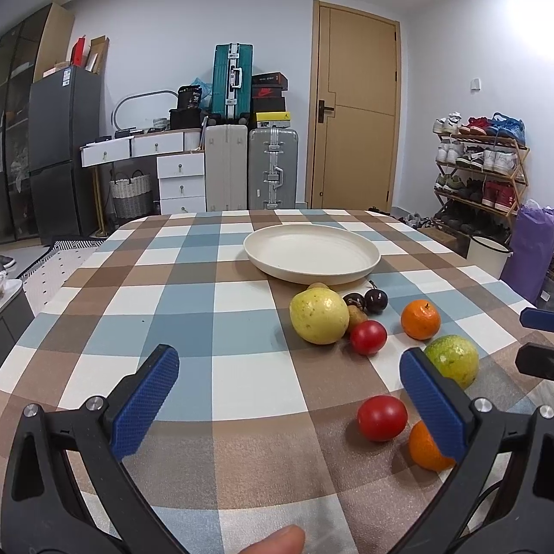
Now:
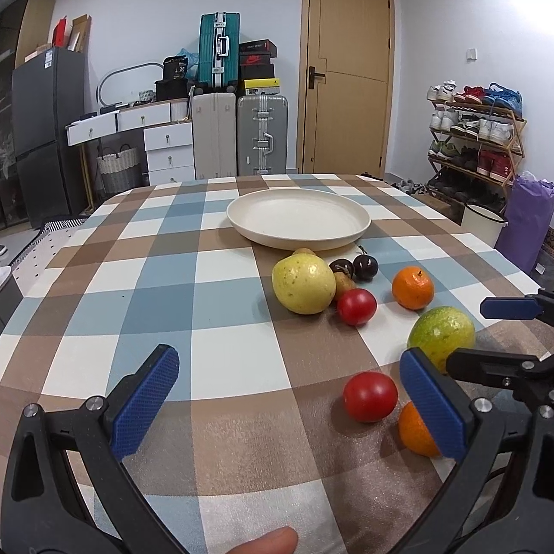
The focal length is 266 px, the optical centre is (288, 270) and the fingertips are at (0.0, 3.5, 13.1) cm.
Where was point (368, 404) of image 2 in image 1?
[381, 424]
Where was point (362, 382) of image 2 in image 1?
[374, 404]
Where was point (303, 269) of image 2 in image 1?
[320, 303]
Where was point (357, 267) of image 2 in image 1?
[368, 300]
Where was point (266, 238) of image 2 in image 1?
[281, 271]
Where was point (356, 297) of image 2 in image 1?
[368, 329]
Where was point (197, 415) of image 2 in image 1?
[219, 434]
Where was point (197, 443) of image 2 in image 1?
[218, 460]
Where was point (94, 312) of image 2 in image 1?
[113, 334]
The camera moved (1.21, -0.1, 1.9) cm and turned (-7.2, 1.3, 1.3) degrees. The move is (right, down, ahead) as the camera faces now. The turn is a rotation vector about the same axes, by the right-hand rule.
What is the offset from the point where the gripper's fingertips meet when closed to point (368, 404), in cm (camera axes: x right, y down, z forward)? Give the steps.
Same point in image 1: (381, 424)
Lens distortion: too large to triangulate
Estimated depth ≈ 15.9 cm
Right of the camera ≈ 5.5 cm
Down from the camera ≈ 9.2 cm
From the fingertips = (right, down, depth) - fingertips = (5.5, 9.2, 15.9) - (0.0, 3.5, 13.1) = (5.5, 5.7, 2.8) cm
If I closed now, would that point be between the fingertips? no
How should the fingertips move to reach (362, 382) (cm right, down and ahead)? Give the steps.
Same point in image 1: (374, 404)
Lens distortion: too large to triangulate
Estimated depth ≈ 17.1 cm
Right of the camera ≈ 5.2 cm
Down from the camera ≈ 7.9 cm
From the fingertips = (right, down, depth) - fingertips = (5.2, 7.9, 17.1) - (0.0, 3.5, 13.1) = (5.2, 4.4, 4.0) cm
If I closed now, would that point be between the fingertips? no
